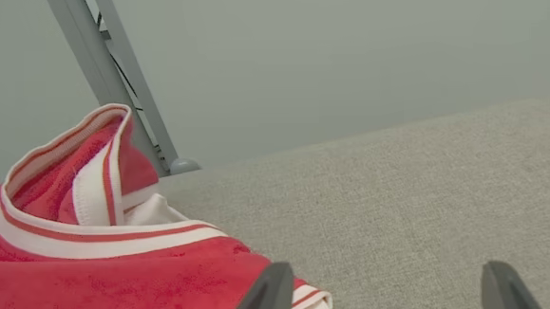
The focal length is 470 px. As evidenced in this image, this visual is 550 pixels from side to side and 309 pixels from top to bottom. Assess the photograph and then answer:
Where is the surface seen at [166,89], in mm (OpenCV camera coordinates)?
(-133, -79, 664)

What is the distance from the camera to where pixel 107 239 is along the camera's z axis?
0.757 feet

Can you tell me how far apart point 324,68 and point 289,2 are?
0.293ft

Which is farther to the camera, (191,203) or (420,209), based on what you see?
(191,203)

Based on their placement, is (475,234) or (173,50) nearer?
(475,234)

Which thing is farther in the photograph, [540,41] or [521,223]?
[540,41]

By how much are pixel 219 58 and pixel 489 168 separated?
1.421 ft

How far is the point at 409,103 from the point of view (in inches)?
26.06

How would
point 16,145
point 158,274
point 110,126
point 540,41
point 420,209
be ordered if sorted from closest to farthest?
point 158,274
point 420,209
point 110,126
point 540,41
point 16,145

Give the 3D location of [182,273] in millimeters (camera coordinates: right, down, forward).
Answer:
(-39, 52, 209)

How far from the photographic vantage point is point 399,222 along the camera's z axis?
0.818 feet

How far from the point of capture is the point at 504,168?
0.277m

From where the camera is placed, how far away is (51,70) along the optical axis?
65.5cm

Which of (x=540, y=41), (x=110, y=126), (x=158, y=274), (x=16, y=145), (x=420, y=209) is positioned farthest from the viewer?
(x=16, y=145)

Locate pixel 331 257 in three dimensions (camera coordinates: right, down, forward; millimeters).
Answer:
(28, 52, 235)

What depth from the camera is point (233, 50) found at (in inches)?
25.19

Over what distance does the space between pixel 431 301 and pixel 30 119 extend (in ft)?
2.034

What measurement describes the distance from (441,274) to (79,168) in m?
0.200

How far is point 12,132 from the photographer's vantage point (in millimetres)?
687

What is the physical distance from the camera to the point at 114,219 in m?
0.260

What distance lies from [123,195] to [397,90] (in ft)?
1.529

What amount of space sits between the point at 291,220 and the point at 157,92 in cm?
43.3

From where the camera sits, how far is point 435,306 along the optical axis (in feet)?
0.615
